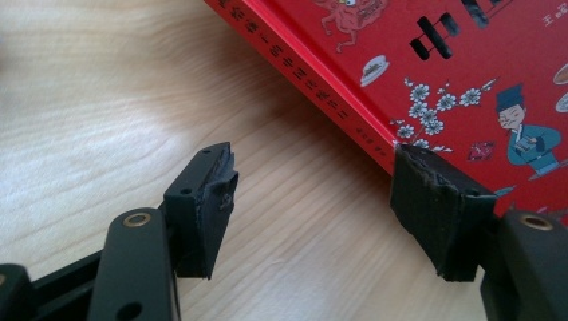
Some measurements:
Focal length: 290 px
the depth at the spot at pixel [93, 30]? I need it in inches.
4.8 in.

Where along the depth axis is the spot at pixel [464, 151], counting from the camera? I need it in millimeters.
121 mm.

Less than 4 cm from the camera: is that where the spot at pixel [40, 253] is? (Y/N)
N.

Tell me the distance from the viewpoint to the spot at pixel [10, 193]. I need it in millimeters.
92 mm.

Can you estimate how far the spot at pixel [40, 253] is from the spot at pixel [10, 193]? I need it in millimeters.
22 mm.

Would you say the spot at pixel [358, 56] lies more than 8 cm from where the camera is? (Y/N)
Y.

